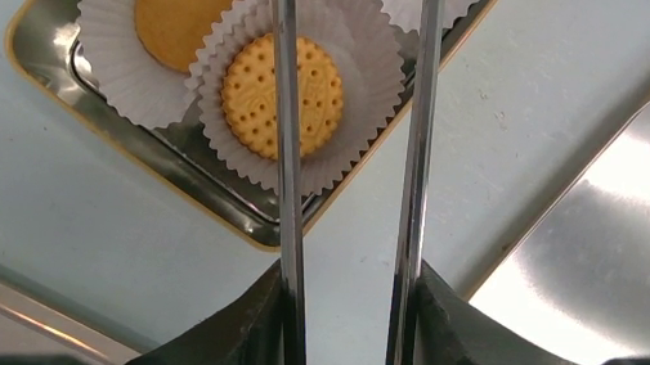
If a printed copy of the photo were rotated by 180 degrees twice, where would the silver tray seen at 640,264 be, right or left?
1: right 2: left
1
If this picture were projected onto a screen, which side would the orange cookie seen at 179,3 be on for the audience in front: right or left?
1: left 2: right
1
Would turning the camera to the left make the orange cookie drift toward the edge of the frame?
1: no 2: yes
1
To group a napkin with the silver tray seen at 640,264, which side of the photo, left or right, should it be placed on?
1: right 2: left
1
